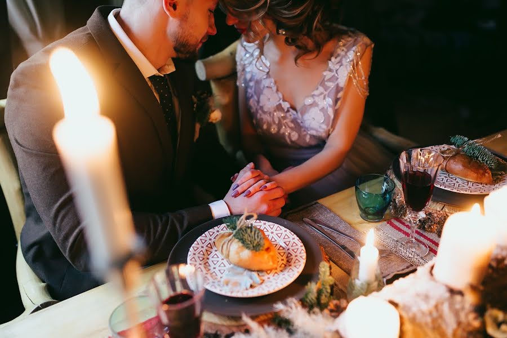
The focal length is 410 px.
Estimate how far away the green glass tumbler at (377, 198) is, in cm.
131.0
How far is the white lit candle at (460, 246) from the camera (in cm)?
78.9
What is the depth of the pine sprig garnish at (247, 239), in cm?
103.9
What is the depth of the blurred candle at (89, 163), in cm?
42.6
